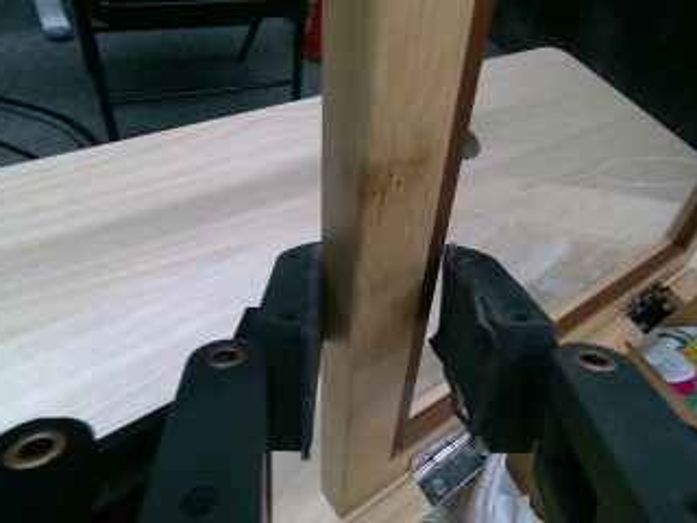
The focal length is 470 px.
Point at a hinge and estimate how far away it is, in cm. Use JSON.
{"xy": [447, 463], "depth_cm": 16.4}
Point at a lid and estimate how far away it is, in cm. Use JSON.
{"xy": [593, 199], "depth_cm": 38.9}
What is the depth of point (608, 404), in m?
0.061
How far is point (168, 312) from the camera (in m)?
0.254
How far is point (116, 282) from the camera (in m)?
0.258
